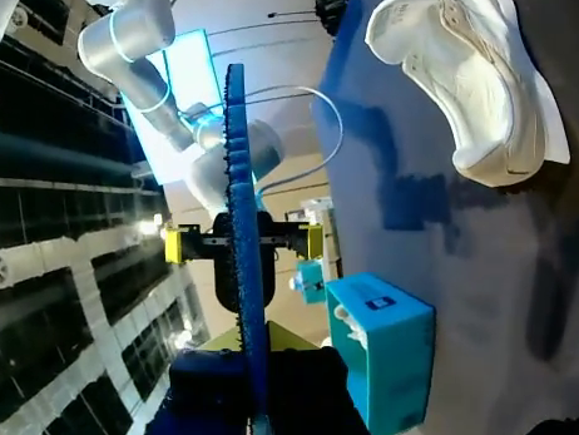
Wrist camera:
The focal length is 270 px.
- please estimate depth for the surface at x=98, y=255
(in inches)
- Around 161.8 in.
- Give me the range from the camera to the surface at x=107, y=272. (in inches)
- Close to 167.6 in.
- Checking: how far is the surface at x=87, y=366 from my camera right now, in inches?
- Looks like 119.7 in.
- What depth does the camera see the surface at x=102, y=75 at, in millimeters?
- 369 mm, roughly.
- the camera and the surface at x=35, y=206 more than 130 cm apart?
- yep
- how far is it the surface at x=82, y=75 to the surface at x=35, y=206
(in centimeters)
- About 296.6 cm apart.
